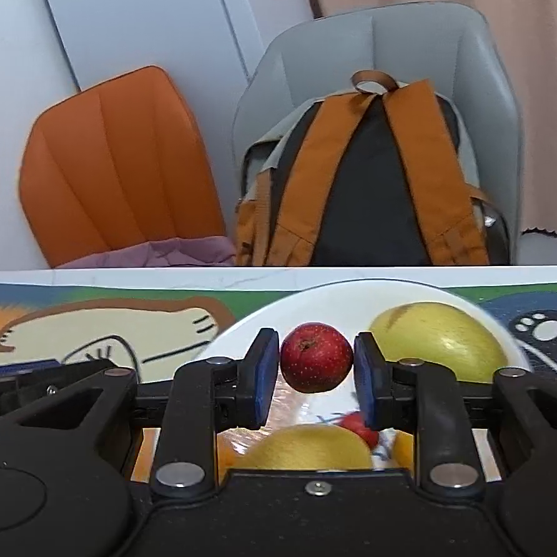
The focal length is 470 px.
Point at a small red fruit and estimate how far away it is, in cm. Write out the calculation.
Pixel: (316, 356)
Endpoints: (316, 322), (316, 393)
Apparent span = 393 - 322 = 71 px
Real span ≈ 2.0 cm
Distance from the camera = focal length * real span / apparent span = 470 * 2.0 / 71 = 13.2 cm
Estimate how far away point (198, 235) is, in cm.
100.4
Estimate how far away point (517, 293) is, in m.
0.308
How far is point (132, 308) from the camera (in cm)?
42.1
